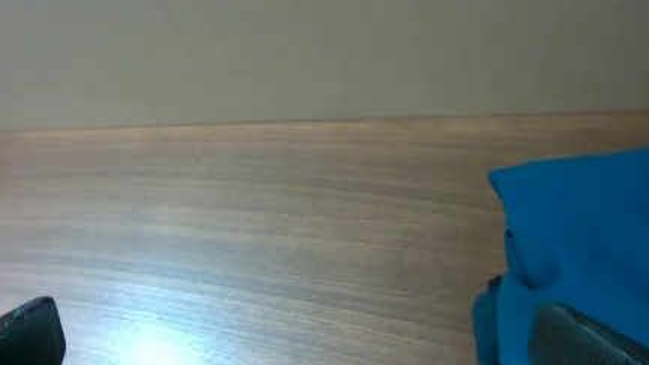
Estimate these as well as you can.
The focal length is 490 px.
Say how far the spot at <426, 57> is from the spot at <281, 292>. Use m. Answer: Around 0.275 metres, point to point.
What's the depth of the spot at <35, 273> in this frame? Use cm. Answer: That's 60.7 centimetres.
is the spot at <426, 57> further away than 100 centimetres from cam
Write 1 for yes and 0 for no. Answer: 0
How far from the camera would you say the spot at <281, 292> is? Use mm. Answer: The camera is 484 millimetres from the spot at <281, 292>.
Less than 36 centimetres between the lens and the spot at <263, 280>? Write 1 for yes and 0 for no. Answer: 0
